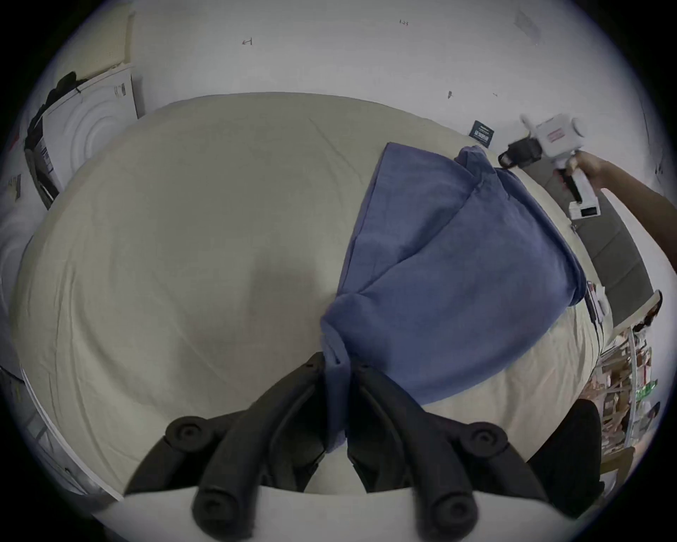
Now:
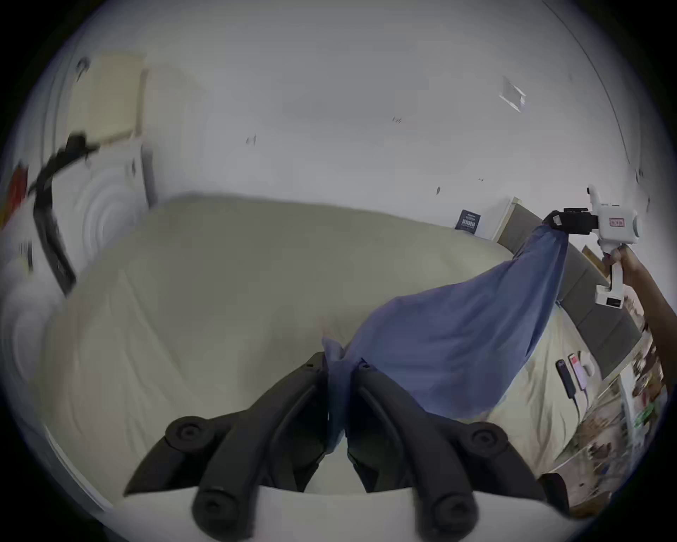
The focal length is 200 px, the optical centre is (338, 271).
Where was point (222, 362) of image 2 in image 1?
[189, 178]
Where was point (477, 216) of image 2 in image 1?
[491, 131]
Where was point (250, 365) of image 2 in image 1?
[223, 175]
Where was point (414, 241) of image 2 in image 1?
[423, 127]
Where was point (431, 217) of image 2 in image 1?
[441, 121]
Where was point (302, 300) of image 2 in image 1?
[298, 133]
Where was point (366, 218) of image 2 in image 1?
[371, 106]
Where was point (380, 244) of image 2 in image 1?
[387, 119]
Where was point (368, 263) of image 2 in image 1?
[374, 124]
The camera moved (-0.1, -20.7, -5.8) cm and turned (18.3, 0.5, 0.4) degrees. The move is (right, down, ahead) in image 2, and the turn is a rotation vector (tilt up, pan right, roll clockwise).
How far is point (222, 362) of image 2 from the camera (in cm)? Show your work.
Same point in image 1: (189, 178)
Lens distortion: too large to triangulate
Depth ≈ 28.0 cm
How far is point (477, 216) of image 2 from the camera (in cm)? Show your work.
Same point in image 1: (491, 131)
Lens distortion: too large to triangulate
Depth ≈ 105.5 cm
